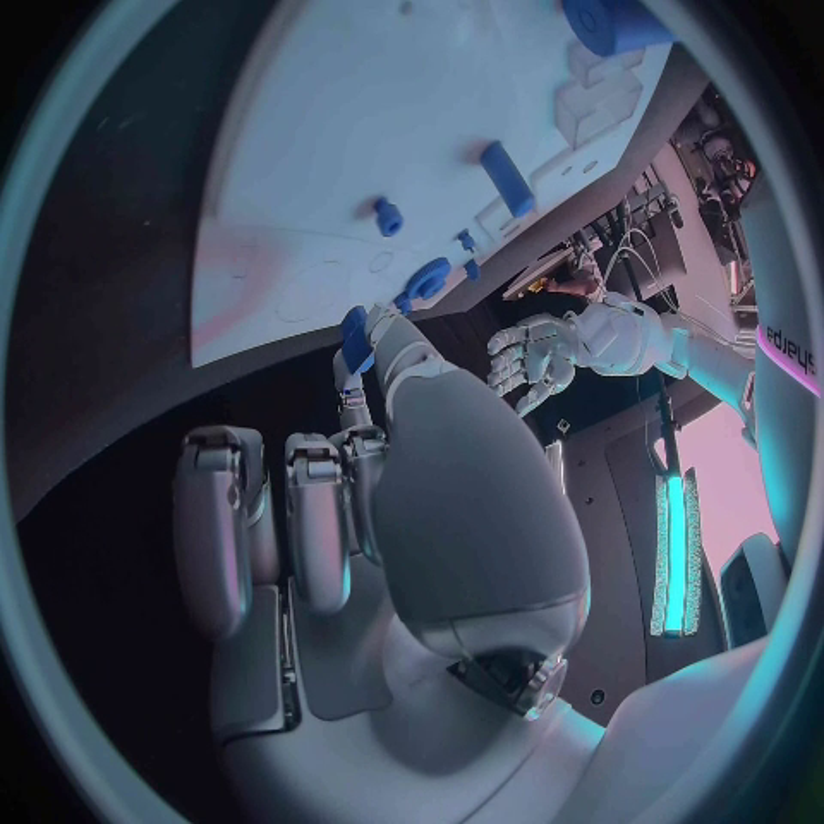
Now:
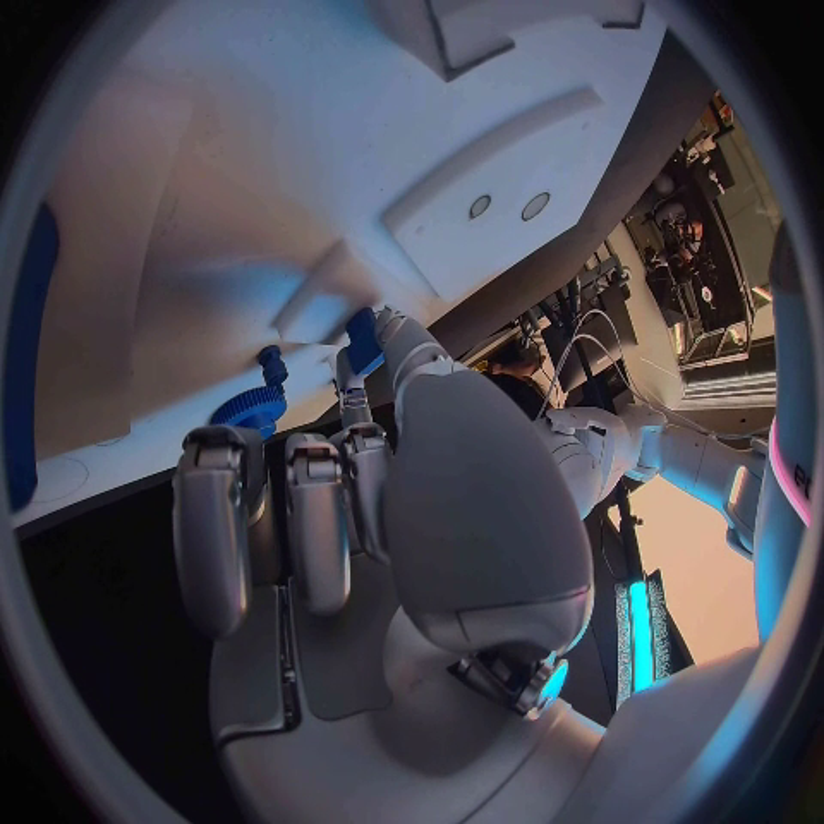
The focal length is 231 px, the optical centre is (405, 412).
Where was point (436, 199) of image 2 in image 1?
[546, 174]
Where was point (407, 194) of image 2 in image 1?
[535, 171]
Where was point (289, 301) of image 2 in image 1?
[479, 211]
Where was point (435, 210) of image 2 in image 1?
[545, 178]
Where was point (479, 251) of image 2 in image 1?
[556, 191]
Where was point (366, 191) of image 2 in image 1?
[523, 170]
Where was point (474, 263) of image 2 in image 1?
[553, 197]
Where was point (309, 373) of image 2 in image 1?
[455, 259]
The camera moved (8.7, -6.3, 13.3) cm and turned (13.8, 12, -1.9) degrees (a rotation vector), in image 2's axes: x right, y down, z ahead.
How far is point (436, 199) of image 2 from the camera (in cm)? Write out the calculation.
In image 1: (546, 174)
Lens distortion: too large to triangulate
Depth ≈ 7.7 cm
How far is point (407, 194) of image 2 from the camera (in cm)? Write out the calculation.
In image 1: (535, 171)
Lens distortion: too large to triangulate
Depth ≈ 7.7 cm
